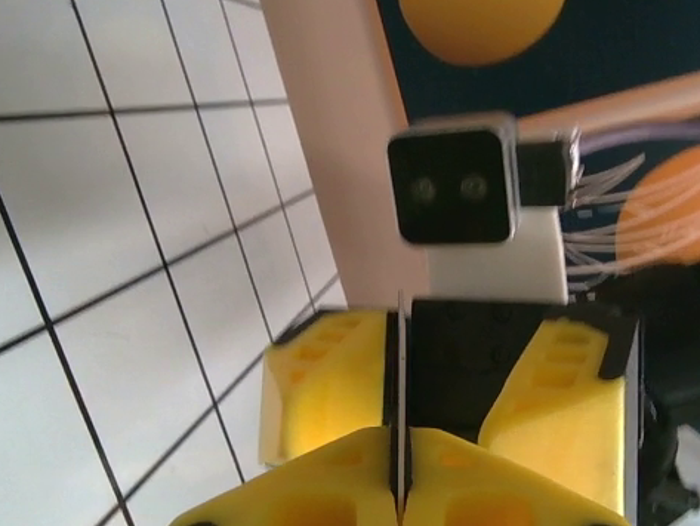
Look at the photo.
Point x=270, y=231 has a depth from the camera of 53 cm.
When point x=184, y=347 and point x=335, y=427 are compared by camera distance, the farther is point x=184, y=347.
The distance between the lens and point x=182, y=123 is 44 cm.
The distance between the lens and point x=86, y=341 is 31 cm.
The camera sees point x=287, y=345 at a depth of 17 cm.
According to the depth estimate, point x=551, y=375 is 13 cm from the camera.
